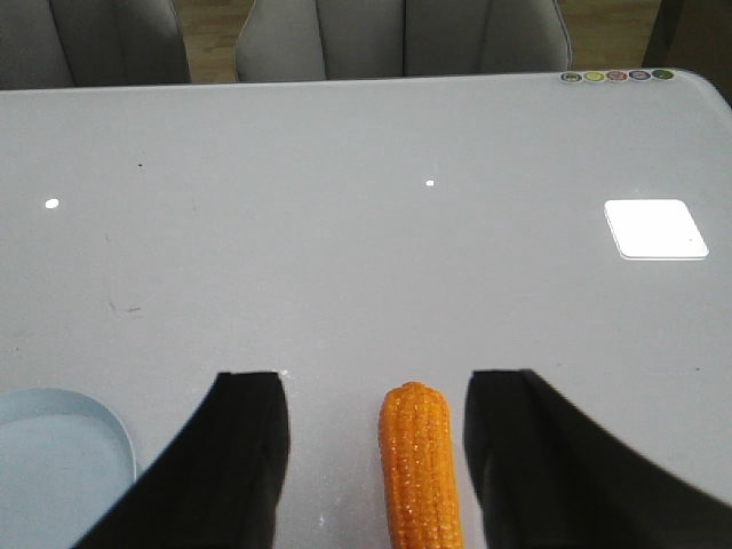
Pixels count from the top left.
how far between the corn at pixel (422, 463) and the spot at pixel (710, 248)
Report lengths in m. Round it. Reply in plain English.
Approximately 0.35 m.
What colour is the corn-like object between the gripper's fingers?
It is orange.
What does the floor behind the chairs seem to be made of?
The floor seems to be made of wood.
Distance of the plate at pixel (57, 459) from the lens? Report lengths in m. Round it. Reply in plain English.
I'd estimate 0.39 m.
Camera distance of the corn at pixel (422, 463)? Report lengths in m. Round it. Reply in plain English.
About 0.33 m from the camera.
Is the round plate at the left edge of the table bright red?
No, the plate is a pale blue-grey.
